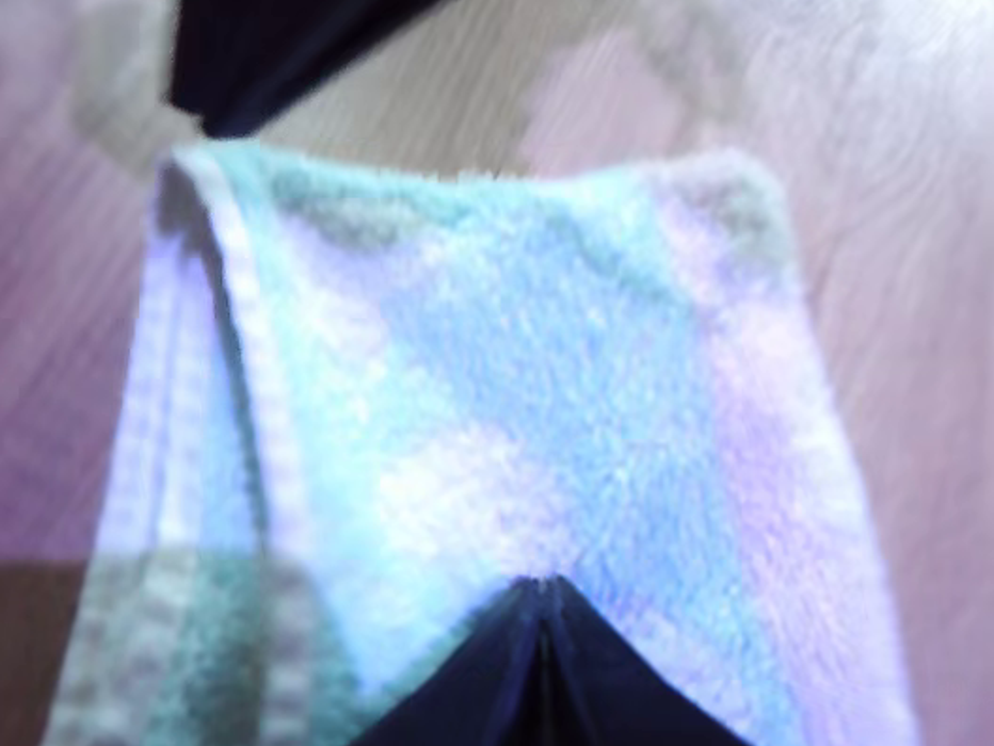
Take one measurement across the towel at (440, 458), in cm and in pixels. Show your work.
Real size ≈ 14.3 cm
Opposite edges: (112, 467), (848, 447)
Apparent size = √((848 − 112)² + (467 − 447)²) = 736 px
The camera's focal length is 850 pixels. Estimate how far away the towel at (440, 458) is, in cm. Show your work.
Distance from the camera = focal length × real size ÷ apparent size = 850 × 14.3 ÷ 736 = 16.5 cm
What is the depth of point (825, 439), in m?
0.180
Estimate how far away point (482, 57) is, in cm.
21.5
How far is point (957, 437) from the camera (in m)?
0.190
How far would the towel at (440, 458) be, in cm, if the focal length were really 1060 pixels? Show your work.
Distance from the camera = focal length × real size ÷ apparent size = 1060 × 14.3 ÷ 736 = 20.6 cm
